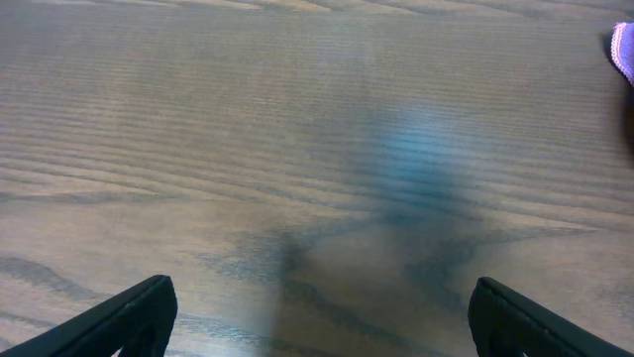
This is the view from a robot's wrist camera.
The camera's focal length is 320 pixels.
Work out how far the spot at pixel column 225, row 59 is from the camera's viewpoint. Around 257 millimetres.
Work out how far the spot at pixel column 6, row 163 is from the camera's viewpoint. Around 225 millimetres.
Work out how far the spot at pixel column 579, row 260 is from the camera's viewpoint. Around 179 millimetres.
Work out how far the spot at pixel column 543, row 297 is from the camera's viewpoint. Around 172 millimetres.
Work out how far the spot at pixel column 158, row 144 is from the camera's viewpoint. Around 225 millimetres.
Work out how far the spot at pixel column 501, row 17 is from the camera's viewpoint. Around 264 millimetres.
